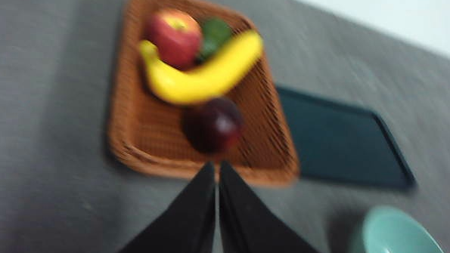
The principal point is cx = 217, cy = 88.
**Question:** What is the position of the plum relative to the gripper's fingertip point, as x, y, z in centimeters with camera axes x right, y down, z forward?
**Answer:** [-0.6, 0.8, 23.1]

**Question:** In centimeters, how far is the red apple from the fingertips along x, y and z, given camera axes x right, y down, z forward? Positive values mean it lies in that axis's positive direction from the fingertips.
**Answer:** [-5.0, -9.1, 27.3]

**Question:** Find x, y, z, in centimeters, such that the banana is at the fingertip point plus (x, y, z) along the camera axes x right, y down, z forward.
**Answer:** [-2.1, -4.5, 28.2]

